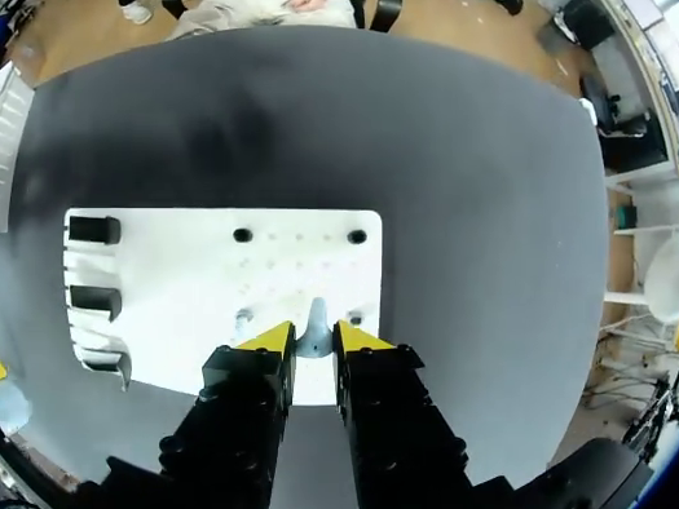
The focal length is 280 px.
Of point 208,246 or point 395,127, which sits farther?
point 395,127

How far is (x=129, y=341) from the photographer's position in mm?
180

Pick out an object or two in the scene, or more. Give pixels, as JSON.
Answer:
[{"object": "small earbud", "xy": [316, 317]}]

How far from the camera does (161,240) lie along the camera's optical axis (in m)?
0.181

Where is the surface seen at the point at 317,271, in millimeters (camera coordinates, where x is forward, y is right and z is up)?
(197, -16, -13)

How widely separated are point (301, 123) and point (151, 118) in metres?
0.141

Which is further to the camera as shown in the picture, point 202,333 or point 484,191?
point 484,191

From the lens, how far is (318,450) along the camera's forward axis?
0.693 feet

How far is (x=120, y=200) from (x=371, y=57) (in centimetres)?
26.3

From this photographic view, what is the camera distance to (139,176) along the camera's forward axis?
0.598 feet

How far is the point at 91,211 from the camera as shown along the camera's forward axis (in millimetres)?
171

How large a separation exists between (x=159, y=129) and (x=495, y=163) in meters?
0.311

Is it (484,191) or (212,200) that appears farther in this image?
(484,191)

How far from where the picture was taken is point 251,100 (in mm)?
192

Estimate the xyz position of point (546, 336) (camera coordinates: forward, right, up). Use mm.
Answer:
(240, 239, -102)

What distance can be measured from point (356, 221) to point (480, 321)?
0.149m

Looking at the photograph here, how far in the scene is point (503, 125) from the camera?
0.727ft

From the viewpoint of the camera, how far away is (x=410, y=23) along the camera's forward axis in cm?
95.1
